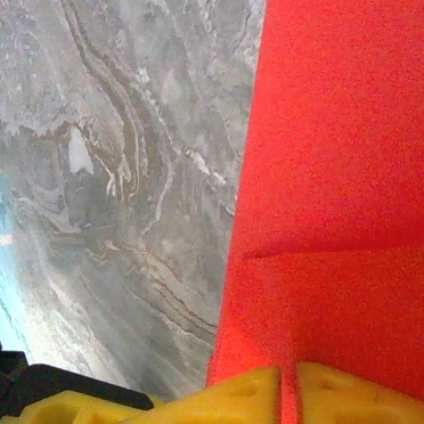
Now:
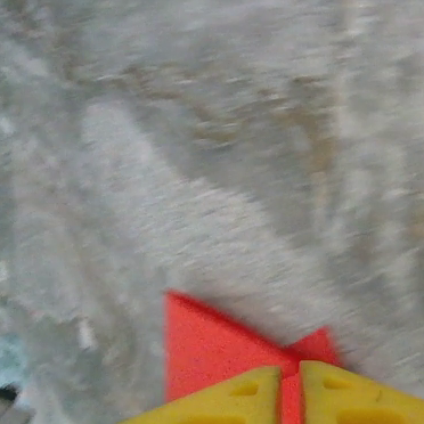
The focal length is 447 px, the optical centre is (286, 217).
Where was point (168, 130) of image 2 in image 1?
out of view
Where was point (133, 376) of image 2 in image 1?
[155, 213]
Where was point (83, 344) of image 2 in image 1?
[76, 165]
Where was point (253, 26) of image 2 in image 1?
out of view
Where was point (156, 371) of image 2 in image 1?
[199, 203]
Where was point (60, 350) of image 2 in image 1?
[44, 176]
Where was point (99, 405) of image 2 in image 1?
[97, 255]
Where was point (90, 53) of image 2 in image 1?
out of view
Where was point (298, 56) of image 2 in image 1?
out of view
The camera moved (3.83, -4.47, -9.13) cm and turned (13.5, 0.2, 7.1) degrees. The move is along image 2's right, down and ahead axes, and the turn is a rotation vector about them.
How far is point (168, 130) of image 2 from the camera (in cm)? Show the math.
Same point in image 1: out of view, so can't triangulate
Depth by eye ≈ 18.1 cm
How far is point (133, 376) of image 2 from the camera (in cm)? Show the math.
Same point in image 1: (155, 213)
Lens distortion: small
With the camera's turn undone = (155, 213) rotated by (-13.5, -0.2, -7.1) degrees = (156, 337)
Shift in y = 337 - 376 = -39 px
Pixels from centre = 337 - 217 = 120 px
Depth = (focal length · move down - pixels from centre · move ahead) / shift = (447 · (-4.47) - 120 · (-9.13)) / (-39) = (-1998.09 - (-1095.6)) / (-39) = -902.49 / (-39) = 23.1 cm
